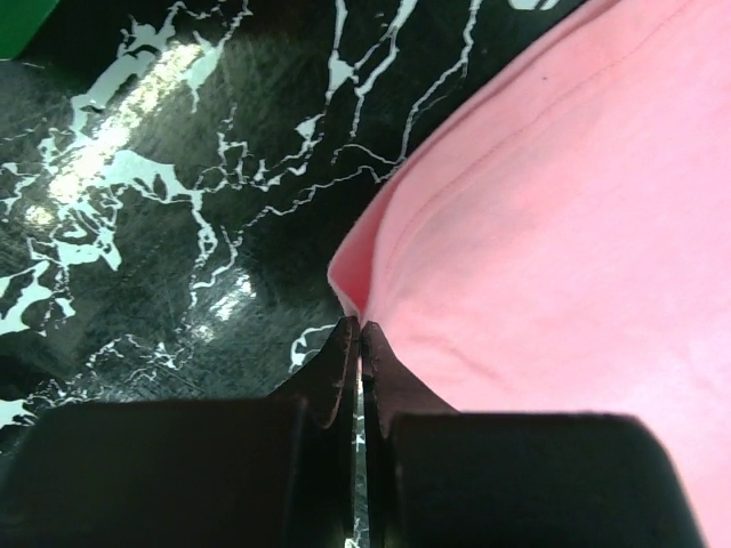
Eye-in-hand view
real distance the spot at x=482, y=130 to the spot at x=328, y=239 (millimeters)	67
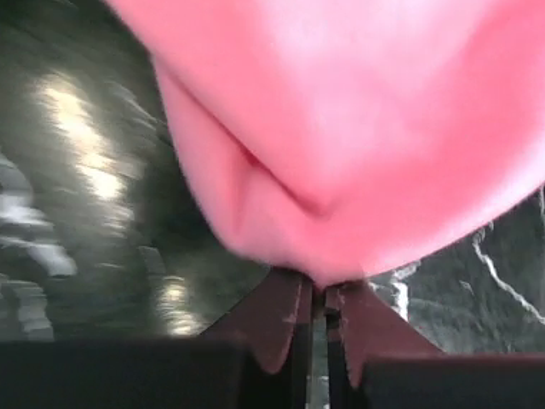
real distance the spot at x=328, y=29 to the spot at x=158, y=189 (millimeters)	63
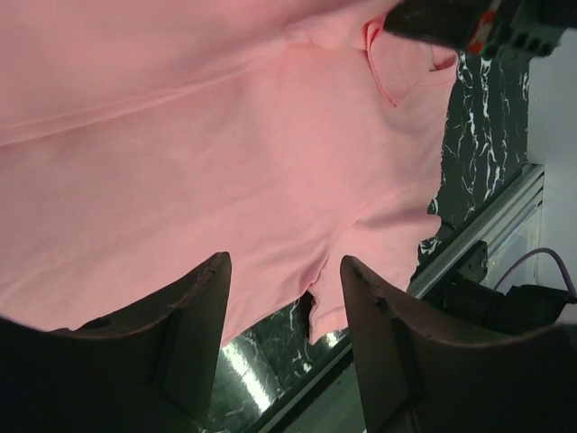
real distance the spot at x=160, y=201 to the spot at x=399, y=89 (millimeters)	246
